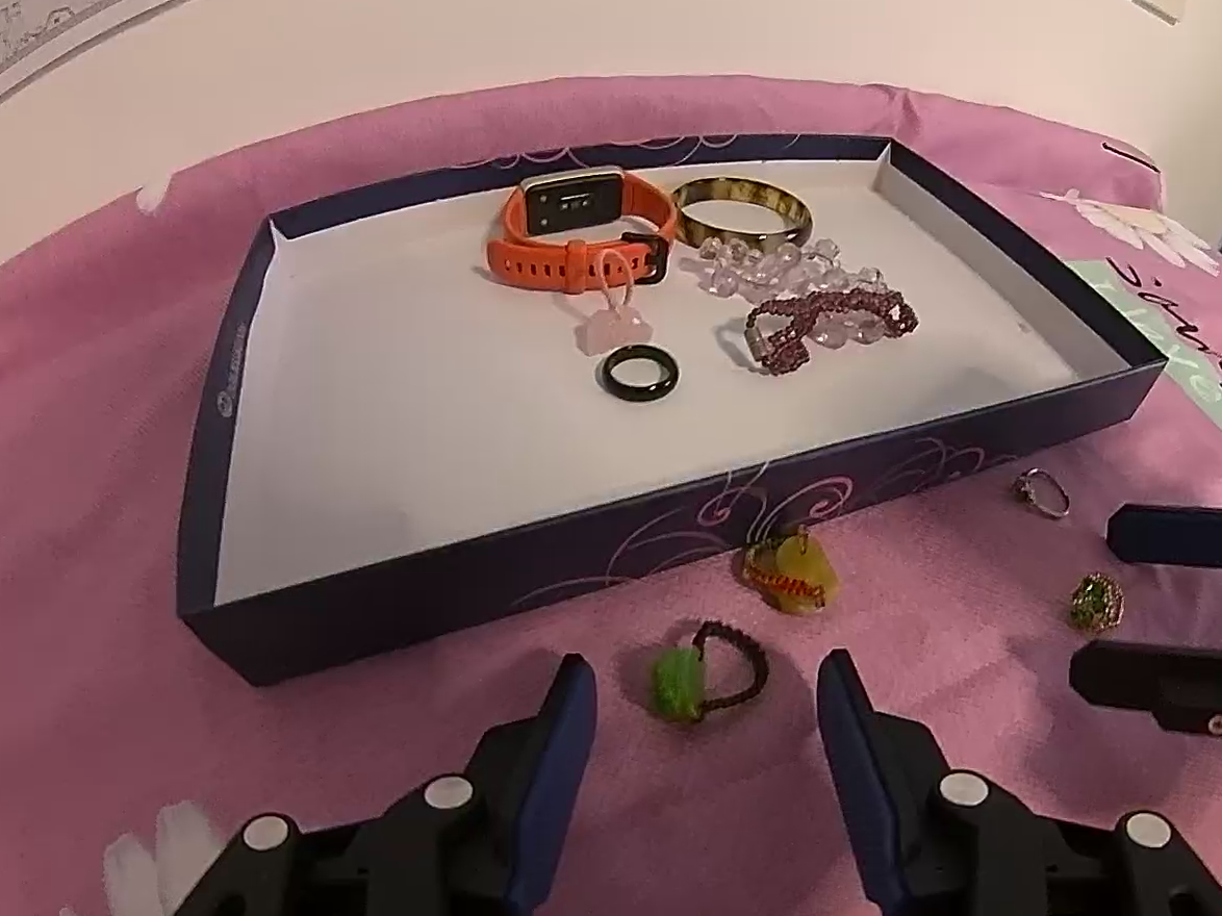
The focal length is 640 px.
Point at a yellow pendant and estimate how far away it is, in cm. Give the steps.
Position in the image: (791, 576)
Opposite edges: (773, 539), (804, 615)
Apparent span = sqrt((804 - 773)^2 + (615 - 539)^2) = 82 px
Real span ≈ 1.8 cm
Depth = focal length * real span / apparent span = 640 * 1.8 / 82 = 14.0 cm
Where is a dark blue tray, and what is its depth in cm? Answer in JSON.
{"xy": [909, 468], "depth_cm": 15.7}
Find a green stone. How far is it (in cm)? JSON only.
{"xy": [1096, 603], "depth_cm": 14.4}
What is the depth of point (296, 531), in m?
0.140
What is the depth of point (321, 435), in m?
0.159
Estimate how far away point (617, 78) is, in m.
0.280
